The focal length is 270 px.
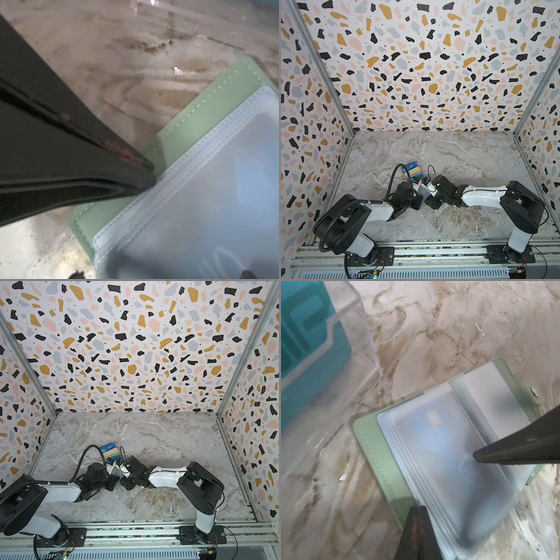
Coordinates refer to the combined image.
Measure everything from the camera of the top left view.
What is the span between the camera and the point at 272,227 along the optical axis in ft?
0.325

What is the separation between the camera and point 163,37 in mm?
130

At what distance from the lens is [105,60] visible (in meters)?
0.135

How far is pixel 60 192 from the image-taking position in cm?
10.2

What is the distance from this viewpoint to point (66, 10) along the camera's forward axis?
0.143 metres

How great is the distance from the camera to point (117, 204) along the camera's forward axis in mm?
117

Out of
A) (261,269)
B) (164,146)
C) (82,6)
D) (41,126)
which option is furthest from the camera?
(82,6)

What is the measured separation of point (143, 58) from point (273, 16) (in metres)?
0.063

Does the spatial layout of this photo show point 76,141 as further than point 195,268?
No

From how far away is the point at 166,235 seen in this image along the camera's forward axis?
4.24 inches

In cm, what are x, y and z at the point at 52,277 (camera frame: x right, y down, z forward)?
(-3.8, 5.7, 12.5)

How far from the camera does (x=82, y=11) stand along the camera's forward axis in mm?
141

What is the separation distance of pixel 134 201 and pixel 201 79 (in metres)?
0.060

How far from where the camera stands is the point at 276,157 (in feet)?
0.336

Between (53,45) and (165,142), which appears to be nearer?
(165,142)

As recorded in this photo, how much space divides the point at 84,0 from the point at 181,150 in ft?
0.294

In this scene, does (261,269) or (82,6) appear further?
(82,6)

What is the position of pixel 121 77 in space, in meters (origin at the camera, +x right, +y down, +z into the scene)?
(-0.008, -0.028, 0.132)

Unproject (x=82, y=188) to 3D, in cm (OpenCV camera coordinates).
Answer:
(-2.1, 1.7, 10.5)

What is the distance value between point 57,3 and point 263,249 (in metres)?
0.145

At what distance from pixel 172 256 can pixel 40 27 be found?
0.122m

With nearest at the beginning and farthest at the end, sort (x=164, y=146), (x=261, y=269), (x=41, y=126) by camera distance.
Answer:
(x=41, y=126)
(x=261, y=269)
(x=164, y=146)

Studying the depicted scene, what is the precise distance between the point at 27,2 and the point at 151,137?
0.097 metres
